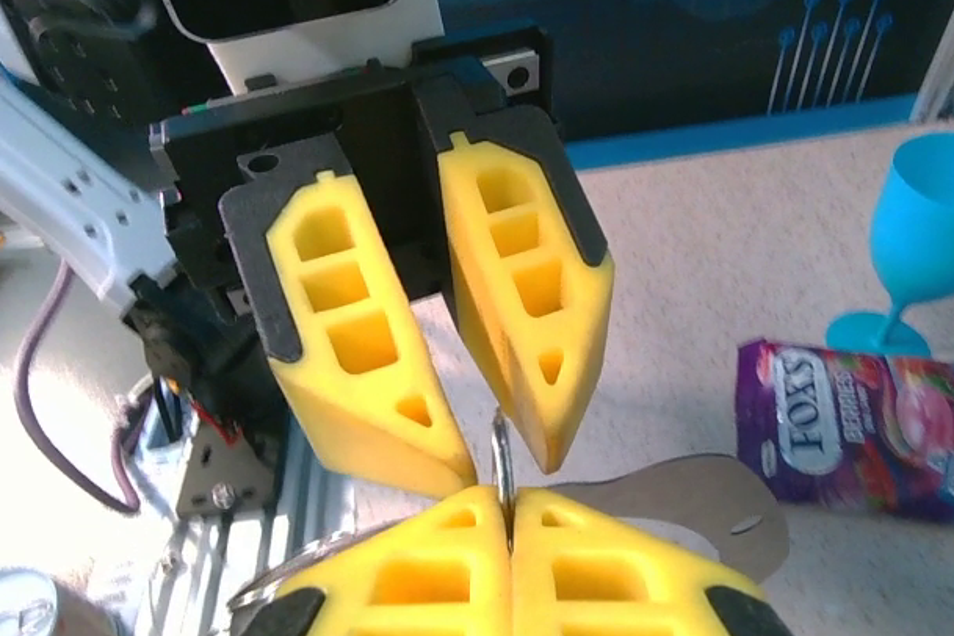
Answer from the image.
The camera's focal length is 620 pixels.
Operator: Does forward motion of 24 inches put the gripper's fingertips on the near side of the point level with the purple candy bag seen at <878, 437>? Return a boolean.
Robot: false
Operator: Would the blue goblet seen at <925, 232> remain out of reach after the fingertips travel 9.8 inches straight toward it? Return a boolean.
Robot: true
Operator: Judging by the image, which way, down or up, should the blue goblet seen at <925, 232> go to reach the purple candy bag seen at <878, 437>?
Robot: down
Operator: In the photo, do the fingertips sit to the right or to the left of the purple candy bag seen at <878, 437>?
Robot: left
